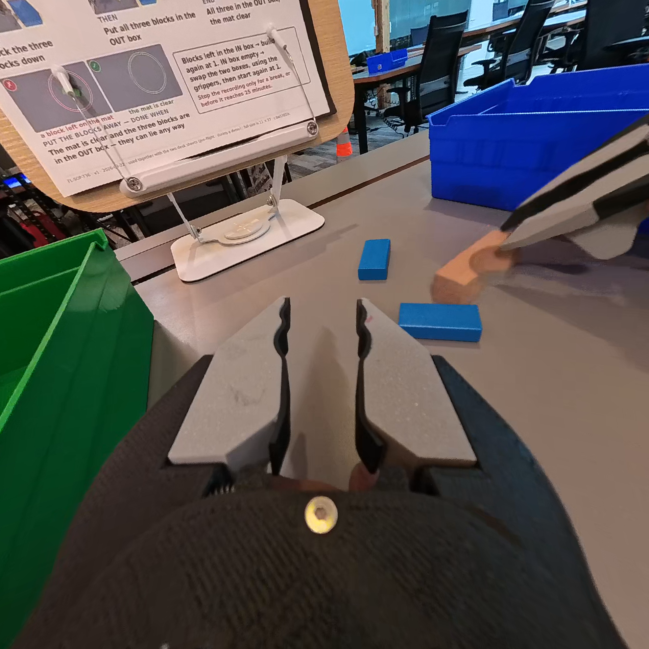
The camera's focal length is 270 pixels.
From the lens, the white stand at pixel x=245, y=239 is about 40.5 cm away.
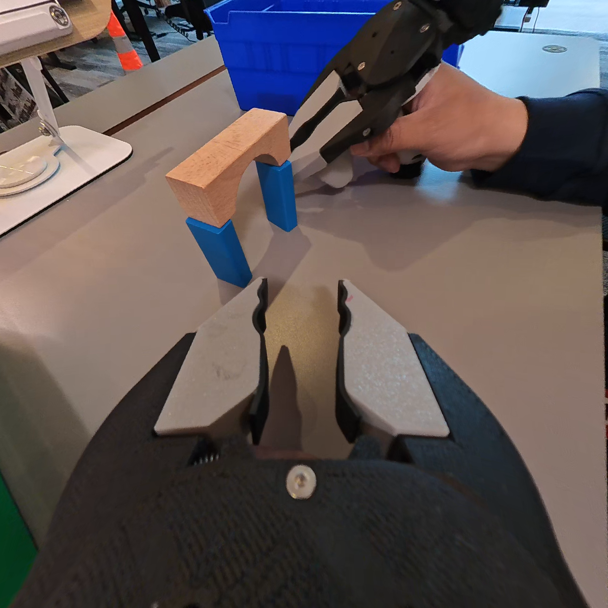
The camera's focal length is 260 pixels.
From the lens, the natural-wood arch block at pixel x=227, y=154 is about 15.4 cm away.
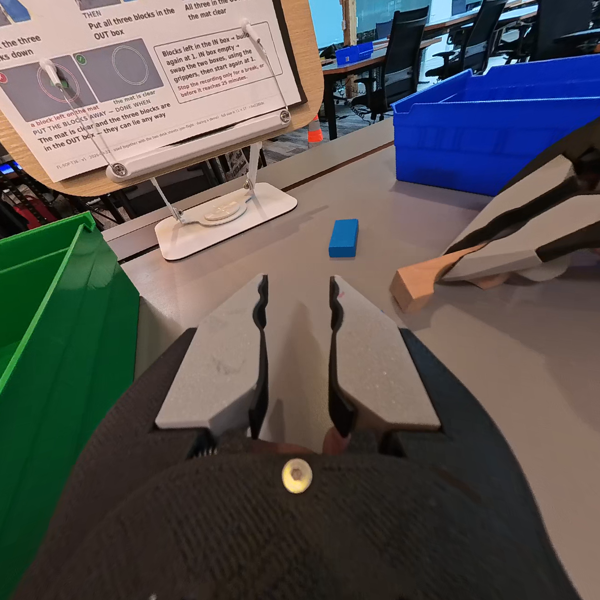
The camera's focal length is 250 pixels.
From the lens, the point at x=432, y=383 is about 7.3 cm away.
